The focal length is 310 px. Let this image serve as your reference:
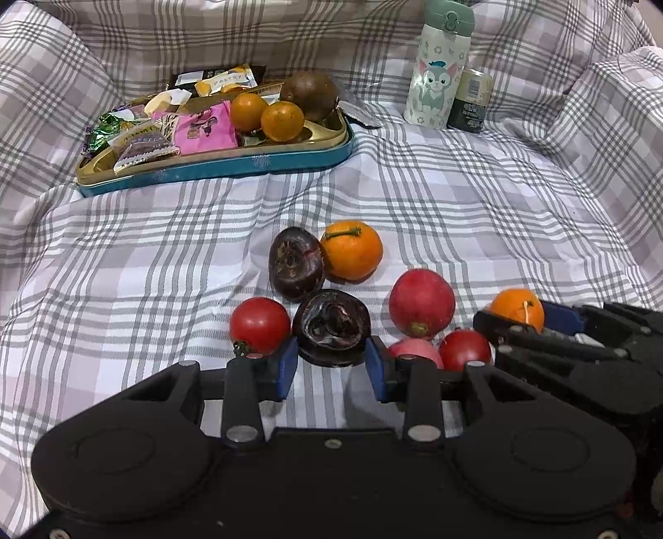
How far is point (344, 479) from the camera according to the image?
0.048 m

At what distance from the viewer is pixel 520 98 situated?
0.358 m

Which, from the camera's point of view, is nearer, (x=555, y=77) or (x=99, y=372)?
(x=99, y=372)

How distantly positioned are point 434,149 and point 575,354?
0.288 metres

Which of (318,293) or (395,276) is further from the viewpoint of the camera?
(395,276)

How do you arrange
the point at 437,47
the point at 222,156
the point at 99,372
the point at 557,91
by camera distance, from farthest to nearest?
1. the point at 557,91
2. the point at 437,47
3. the point at 222,156
4. the point at 99,372

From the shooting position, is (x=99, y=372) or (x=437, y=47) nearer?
(x=99, y=372)

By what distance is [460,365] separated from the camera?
0.156 meters

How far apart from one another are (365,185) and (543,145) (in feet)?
1.071

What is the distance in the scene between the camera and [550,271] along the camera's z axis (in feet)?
0.749

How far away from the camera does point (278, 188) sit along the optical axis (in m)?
0.261

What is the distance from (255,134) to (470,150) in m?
0.254

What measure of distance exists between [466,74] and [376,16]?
0.473ft

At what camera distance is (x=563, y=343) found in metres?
0.111

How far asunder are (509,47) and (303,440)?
506 millimetres

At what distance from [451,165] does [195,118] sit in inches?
10.91

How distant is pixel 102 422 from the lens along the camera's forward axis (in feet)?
0.166

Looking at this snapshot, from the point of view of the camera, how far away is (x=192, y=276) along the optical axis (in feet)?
0.650

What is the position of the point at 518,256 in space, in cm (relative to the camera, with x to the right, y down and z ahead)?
(15.9, -1.2, 23.3)

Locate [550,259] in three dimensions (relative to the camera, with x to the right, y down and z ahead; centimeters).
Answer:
(20.3, -1.0, 23.9)

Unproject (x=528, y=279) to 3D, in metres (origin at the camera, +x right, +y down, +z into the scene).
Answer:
(0.159, 0.008, 0.217)

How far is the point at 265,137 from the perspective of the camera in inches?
10.35

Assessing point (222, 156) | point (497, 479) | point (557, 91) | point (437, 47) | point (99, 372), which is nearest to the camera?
point (497, 479)
